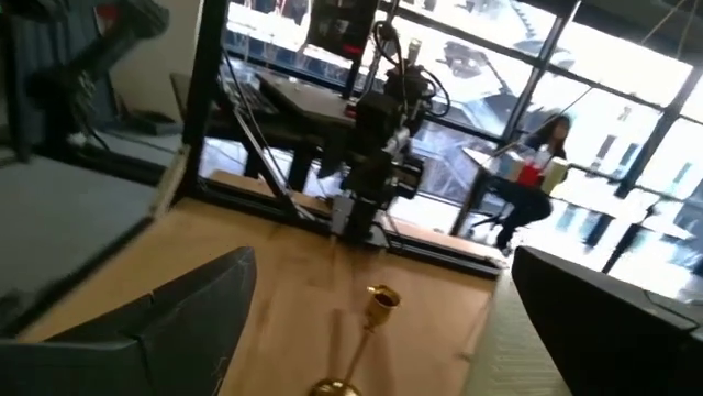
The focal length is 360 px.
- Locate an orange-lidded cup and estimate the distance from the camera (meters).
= can't see any orange-lidded cup
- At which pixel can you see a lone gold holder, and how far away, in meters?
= <374, 310>, 0.33 metres
